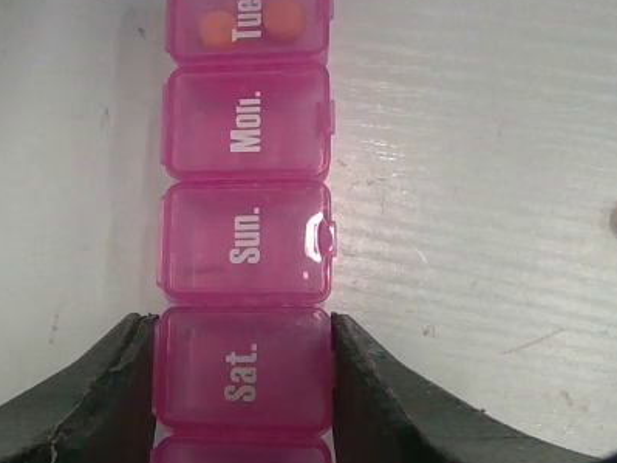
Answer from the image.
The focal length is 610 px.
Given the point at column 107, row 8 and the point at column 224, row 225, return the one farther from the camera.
point at column 107, row 8
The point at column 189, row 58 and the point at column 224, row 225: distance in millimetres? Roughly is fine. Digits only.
42
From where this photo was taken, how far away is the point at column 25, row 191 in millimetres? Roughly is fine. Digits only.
161
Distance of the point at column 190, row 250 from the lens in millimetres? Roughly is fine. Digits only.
136
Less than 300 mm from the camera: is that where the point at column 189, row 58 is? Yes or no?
Yes
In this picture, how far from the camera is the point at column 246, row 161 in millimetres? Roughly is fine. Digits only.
139
